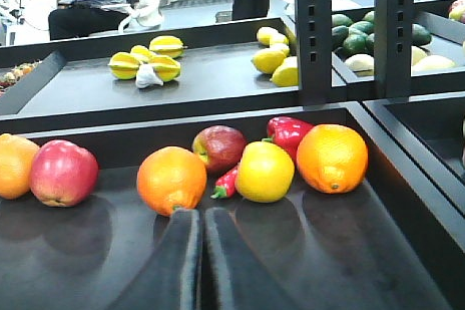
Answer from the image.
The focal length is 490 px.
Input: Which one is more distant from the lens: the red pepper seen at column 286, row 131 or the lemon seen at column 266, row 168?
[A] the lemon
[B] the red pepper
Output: B
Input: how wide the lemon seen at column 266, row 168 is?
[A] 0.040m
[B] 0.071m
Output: B
